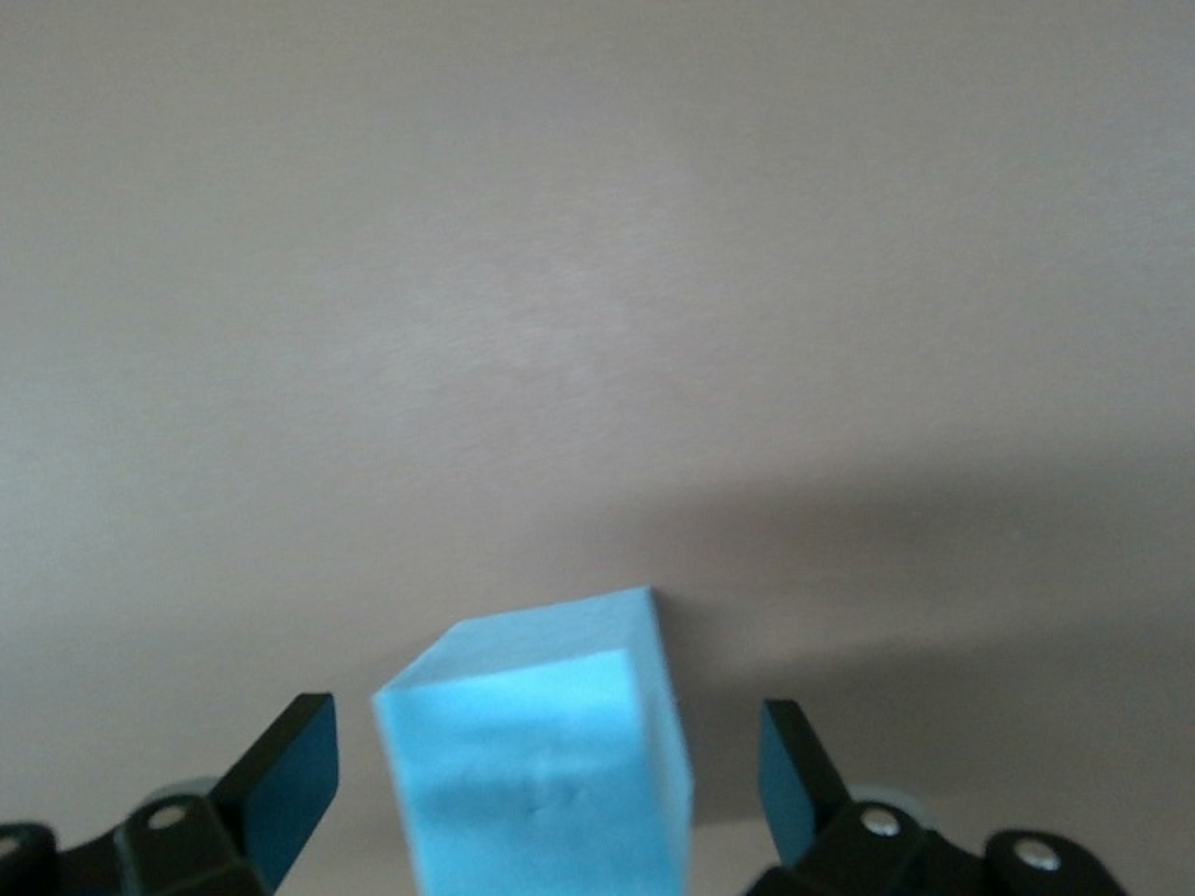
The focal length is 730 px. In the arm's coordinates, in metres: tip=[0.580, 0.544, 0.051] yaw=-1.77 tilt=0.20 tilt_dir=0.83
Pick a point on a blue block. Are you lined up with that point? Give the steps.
Blue block: at (533, 738)
Where the gripper would land: (554, 713)
Error right in the picture ≈ 0.000 m
Error up in the picture ≈ 0.002 m
Picture right, in the arm's axes = (cos(yaw), sin(yaw)) = (cos(-1.77), sin(-1.77)) = (-0.198, -0.980)
Picture up, in the arm's axes = (-sin(yaw), cos(yaw)) = (0.980, -0.198)
Move = error right × picture right + error up × picture up = 0.000 × (-0.198, -0.980) + 0.002 × (0.980, -0.198) = (0.002, 0.000) m
Goal = tip + move = (0.580, 0.544) + (0.002, 0.000) = (0.582, 0.544) m
Distance to move = √(0.002² + 0.000²) = 0.002 m
Lined up (within 0.02 m)? 0.002 < 0.02, so yes
